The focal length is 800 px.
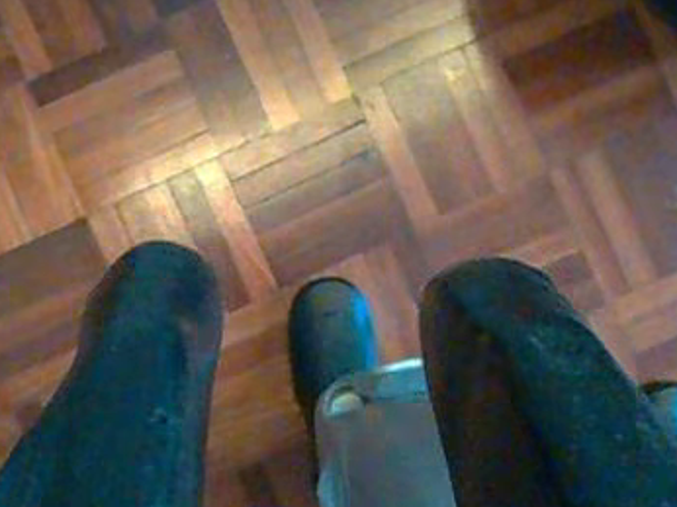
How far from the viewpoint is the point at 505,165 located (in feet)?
2.216

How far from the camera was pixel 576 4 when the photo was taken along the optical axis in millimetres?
679

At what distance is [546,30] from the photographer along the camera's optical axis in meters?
0.676

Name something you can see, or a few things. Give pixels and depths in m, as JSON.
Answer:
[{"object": "floor", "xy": [280, 110], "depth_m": 0.654}]

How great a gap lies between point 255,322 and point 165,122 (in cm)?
18.0

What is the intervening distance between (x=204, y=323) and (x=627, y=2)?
0.684m

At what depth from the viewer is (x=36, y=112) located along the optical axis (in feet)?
2.090

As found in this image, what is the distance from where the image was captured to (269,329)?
25.82 inches

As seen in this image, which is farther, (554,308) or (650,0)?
(650,0)

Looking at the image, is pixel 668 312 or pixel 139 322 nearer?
pixel 139 322

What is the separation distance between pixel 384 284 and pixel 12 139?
1.080ft

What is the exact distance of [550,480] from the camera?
6.6 centimetres

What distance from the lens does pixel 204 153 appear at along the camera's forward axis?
0.649 meters

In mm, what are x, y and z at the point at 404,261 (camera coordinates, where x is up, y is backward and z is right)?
(-7, -667, 52)

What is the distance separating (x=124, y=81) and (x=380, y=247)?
251 millimetres

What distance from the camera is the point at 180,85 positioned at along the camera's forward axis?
645 millimetres

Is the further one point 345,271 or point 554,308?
point 345,271

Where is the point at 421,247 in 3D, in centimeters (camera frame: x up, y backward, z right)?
(0.5, -66.8, 6.7)
